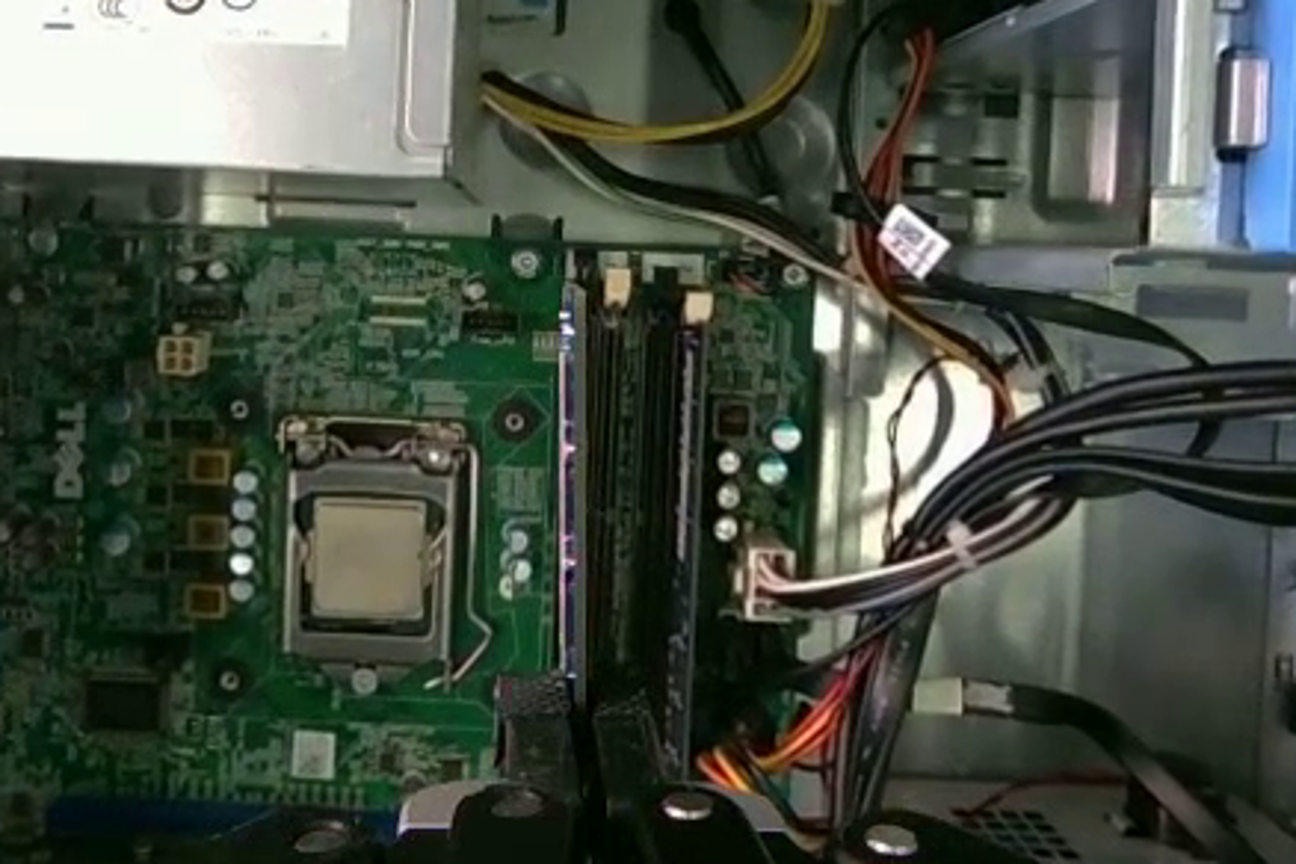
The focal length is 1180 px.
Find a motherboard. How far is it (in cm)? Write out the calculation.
Pixel: (270, 501)
Endpoints: (369, 810), (394, 237)
Size in pixels = sqrt((394 - 369)^2 + (810 - 237)^2) = 574 px
True size ≈ 15.7 cm
Distance = focal length * true size / size in pixels = 1180 * 15.7 / 574 = 32.3 cm
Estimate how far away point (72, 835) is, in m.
0.305
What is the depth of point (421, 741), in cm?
32.0
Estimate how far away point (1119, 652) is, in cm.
33.4
